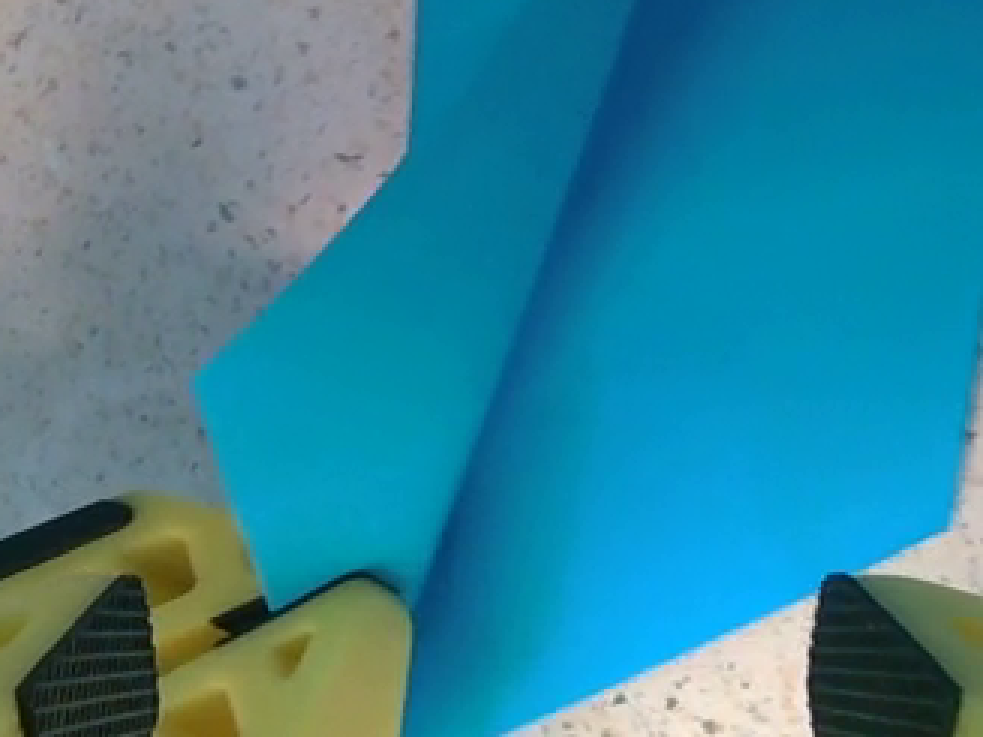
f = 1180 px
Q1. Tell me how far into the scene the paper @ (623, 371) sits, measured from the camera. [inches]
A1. About 6.5 inches

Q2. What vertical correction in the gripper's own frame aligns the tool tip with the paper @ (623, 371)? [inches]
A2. 0.9 inches down

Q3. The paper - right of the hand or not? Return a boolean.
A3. True

